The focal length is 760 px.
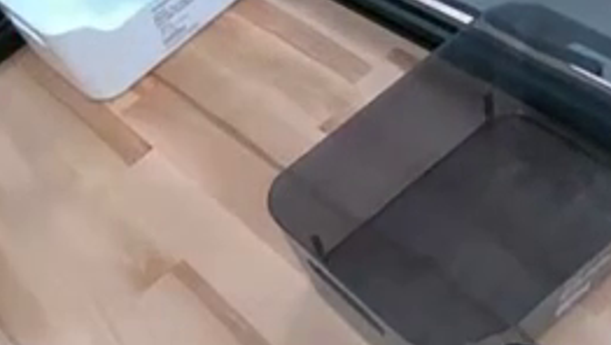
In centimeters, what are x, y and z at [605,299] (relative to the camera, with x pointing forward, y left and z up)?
(42.6, -15.9, -6.9)

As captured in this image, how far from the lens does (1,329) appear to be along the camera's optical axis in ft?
1.58

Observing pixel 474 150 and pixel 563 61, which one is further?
pixel 474 150

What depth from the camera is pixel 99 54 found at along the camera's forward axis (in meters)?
0.57

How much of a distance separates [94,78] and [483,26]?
0.29m

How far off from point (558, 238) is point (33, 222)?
1.156 ft

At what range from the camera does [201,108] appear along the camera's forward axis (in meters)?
0.57

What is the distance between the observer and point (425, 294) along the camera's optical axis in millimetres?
445

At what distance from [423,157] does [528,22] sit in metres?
0.10

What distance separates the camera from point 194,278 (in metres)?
0.48

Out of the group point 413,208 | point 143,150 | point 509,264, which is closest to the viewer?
point 509,264

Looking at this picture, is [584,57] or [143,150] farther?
[143,150]

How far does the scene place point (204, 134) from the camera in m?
0.56

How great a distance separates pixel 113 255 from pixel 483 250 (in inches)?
9.40

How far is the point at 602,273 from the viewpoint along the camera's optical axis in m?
0.42

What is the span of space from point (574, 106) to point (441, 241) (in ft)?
0.36

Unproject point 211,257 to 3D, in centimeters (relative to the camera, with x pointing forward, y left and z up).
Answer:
(48.9, 6.2, -5.6)

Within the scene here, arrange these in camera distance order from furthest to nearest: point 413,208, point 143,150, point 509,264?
point 143,150
point 413,208
point 509,264

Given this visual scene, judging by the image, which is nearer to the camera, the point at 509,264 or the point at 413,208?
the point at 509,264

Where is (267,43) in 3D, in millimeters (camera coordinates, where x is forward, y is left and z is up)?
(606, 32, 99)

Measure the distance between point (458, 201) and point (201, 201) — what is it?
0.551ft

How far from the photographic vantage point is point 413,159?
48.5cm

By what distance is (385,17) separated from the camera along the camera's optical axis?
23.12 inches
